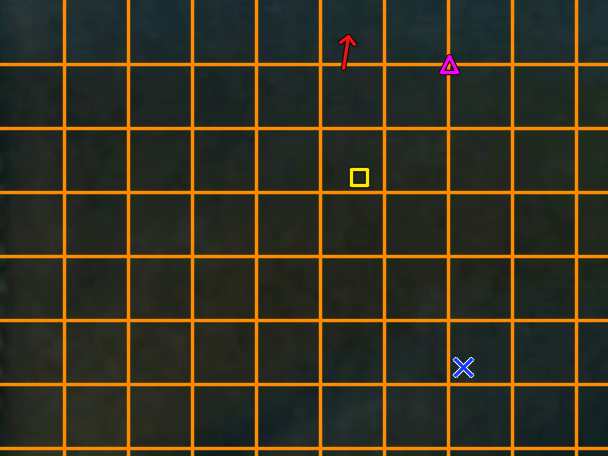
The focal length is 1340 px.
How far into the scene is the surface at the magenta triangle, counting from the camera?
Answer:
4.4 in.
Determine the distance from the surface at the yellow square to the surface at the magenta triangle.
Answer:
0.5 in.
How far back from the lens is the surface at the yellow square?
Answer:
4.5 in.
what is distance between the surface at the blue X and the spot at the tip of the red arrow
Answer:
1.2 in.
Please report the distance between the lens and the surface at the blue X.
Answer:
4.6 in.
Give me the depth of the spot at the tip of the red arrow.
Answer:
4.3 in.
